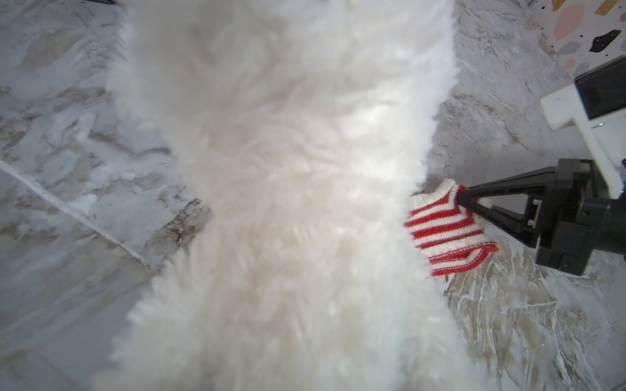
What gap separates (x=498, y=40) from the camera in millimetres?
453

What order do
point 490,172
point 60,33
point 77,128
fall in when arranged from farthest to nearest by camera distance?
1. point 490,172
2. point 60,33
3. point 77,128

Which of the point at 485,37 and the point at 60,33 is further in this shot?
the point at 485,37

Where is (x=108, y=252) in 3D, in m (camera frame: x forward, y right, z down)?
(0.183, -0.167, 0.036)

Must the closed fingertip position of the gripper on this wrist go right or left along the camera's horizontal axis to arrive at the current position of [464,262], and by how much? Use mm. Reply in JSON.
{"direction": "right", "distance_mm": 179}

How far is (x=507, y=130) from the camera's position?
36.9 centimetres

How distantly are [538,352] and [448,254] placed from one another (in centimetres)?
15.5

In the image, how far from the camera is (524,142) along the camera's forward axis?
371mm

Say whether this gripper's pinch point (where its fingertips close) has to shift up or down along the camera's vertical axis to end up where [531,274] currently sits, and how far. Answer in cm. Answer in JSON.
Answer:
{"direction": "down", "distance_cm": 3.3}

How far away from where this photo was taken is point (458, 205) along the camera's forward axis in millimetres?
266

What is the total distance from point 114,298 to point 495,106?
22.48 inches

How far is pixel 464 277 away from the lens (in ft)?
0.857

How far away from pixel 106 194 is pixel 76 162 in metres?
0.039

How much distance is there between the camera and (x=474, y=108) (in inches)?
14.34

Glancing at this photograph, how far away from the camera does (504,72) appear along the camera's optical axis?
42.2 centimetres

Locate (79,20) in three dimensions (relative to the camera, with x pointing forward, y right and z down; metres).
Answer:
(0.237, -0.246, -0.187)

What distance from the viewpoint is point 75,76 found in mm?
218

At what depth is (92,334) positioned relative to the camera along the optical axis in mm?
165

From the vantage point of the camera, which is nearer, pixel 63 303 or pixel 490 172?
pixel 63 303

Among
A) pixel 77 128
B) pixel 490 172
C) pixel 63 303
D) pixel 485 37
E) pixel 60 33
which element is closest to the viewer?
pixel 63 303

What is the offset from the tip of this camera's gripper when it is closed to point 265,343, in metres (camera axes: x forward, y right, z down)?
(-0.034, -0.011, -0.016)

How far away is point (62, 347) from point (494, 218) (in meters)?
0.401

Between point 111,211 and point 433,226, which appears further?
point 433,226

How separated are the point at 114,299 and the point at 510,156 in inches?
20.80

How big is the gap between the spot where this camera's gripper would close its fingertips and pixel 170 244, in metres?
0.161

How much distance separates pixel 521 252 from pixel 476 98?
24.2 centimetres

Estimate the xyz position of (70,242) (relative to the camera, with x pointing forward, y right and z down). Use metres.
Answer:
(0.179, -0.194, 0.027)
